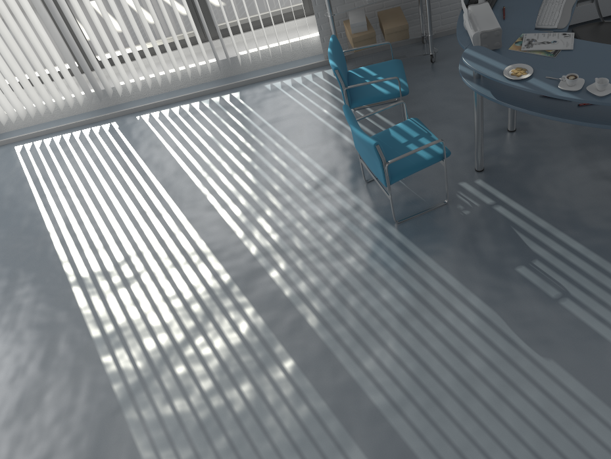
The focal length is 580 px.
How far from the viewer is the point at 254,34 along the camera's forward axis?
5.47 meters

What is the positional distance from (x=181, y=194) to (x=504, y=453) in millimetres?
3022

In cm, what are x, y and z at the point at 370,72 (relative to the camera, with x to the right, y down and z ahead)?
(50, -121, 451)

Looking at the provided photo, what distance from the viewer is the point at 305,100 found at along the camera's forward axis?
17.0 ft

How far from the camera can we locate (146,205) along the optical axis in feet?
15.3

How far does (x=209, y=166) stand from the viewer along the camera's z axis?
483 cm

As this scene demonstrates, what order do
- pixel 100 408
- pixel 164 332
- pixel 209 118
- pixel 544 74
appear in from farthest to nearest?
pixel 209 118
pixel 164 332
pixel 100 408
pixel 544 74

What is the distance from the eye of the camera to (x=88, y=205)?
482cm

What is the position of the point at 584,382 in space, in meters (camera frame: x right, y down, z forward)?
(1.39, 0.76, 2.88)

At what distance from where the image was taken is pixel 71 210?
4828 mm

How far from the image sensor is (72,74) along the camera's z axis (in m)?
5.97

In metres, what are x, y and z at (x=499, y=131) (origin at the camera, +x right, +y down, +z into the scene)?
(1.44, -0.73, 4.32)

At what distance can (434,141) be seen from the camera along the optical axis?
3.56 metres

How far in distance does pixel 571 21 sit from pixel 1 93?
526 centimetres

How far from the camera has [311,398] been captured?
124 inches

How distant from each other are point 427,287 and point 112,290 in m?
2.16

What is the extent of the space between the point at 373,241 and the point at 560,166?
138 cm

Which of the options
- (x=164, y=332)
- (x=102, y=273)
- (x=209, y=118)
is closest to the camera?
(x=164, y=332)

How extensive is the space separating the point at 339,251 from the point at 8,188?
324 cm

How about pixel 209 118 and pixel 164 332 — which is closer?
pixel 164 332

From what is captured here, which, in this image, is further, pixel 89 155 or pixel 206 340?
pixel 89 155

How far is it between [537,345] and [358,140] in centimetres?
163

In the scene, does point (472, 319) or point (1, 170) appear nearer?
point (472, 319)
